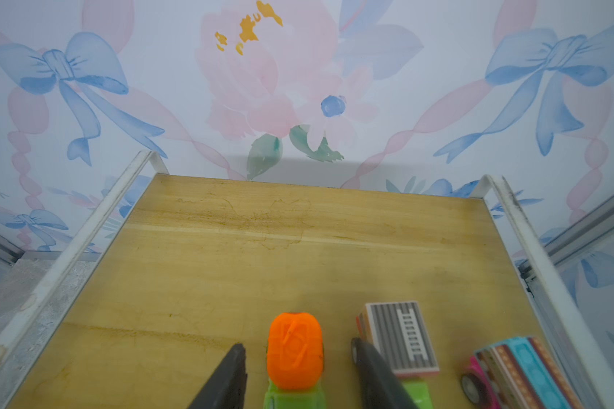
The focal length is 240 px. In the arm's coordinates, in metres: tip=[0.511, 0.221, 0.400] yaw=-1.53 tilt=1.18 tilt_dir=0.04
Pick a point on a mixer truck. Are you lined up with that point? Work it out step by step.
Mixer truck: pixel (295, 355)
Where the gripper would land if it went straight down: (298, 364)
Gap right in the image ≈ -0.001 m
Gap up in the image ≈ 0.003 m
Image right, in the arm's axes = (cos(yaw), sin(yaw)) = (cos(-1.53), sin(-1.53)) = (0.041, -0.999)
Image up, in the arm's axes = (-sin(yaw), cos(yaw)) = (0.999, 0.041)
Move = gap right × image right + gap up × image up = -0.001 × (0.041, -0.999) + 0.003 × (0.999, 0.041) = (0.003, 0.001) m
Target = tip + move = (0.511, 0.221) + (0.003, 0.001) = (0.514, 0.222) m
Length of the move = √(0.003² + 0.001²) = 0.003 m
Lined up (within 0.02 m)? 0.003 < 0.02, so yes
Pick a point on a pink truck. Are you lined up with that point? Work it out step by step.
Pink truck: pixel (526, 380)
Where the gripper would land if it went straight down: (298, 364)
Gap right in the image ≈ 0.097 m
Gap up in the image ≈ -0.006 m
Image right, in the arm's axes = (cos(yaw), sin(yaw)) = (cos(-1.53), sin(-1.53)) = (0.041, -0.999)
Image up, in the arm's axes = (-sin(yaw), cos(yaw)) = (0.999, 0.041)
Move = gap right × image right + gap up × image up = 0.097 × (0.041, -0.999) + (-0.006) × (0.999, 0.041) = (-0.002, -0.097) m
Target = tip + move = (0.511, 0.221) + (-0.002, -0.097) = (0.509, 0.124) m
Length of the move = √((-0.002)² + (-0.097)²) = 0.097 m
Lined up (within 0.02 m)? 0.097 ≥ 0.02, so no
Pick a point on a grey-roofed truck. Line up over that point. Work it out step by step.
Grey-roofed truck: pixel (399, 339)
Where the gripper would land if it went straight down: (298, 364)
Gap right in the image ≈ 0.045 m
Gap up in the image ≈ 0.008 m
Image right, in the arm's axes = (cos(yaw), sin(yaw)) = (cos(-1.53), sin(-1.53)) = (0.041, -0.999)
Image up, in the arm's axes = (-sin(yaw), cos(yaw)) = (0.999, 0.041)
Move = gap right × image right + gap up × image up = 0.045 × (0.041, -0.999) + 0.008 × (0.999, 0.041) = (0.010, -0.045) m
Target = tip + move = (0.511, 0.221) + (0.010, -0.045) = (0.521, 0.176) m
Length of the move = √(0.010² + (-0.045)²) = 0.046 m
Lined up already (within 0.02 m)? 0.046 ≥ 0.02, so no
